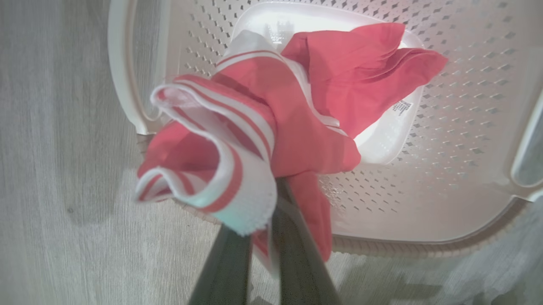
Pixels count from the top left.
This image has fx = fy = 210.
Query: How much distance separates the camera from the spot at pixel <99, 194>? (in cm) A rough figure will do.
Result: 32 cm
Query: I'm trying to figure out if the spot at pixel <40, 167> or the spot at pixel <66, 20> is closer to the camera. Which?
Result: the spot at pixel <66, 20>
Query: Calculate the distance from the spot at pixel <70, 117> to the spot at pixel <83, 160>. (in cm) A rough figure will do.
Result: 6 cm
